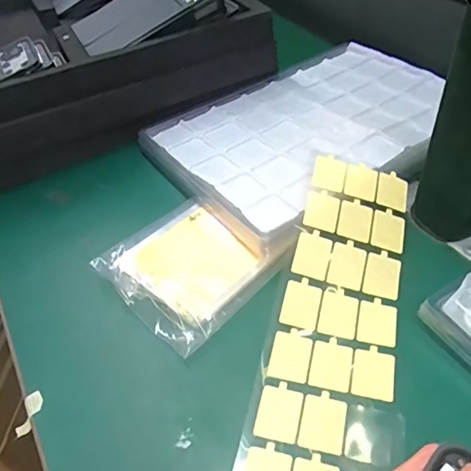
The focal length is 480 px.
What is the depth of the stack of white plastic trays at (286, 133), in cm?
50.8
